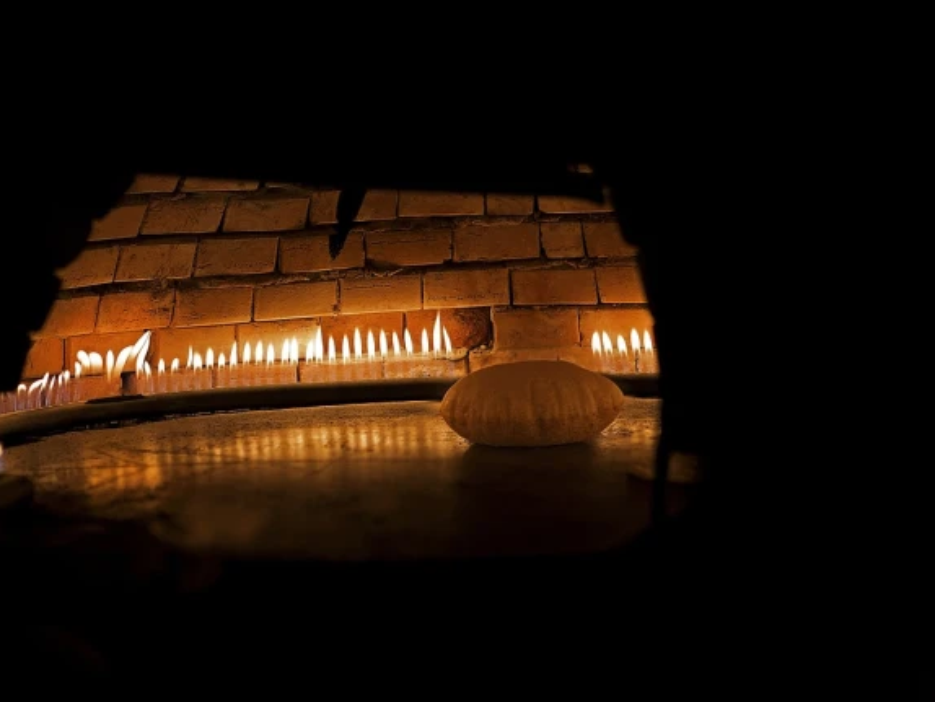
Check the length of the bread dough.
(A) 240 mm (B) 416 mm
A
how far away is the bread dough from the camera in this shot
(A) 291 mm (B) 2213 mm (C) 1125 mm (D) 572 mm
C
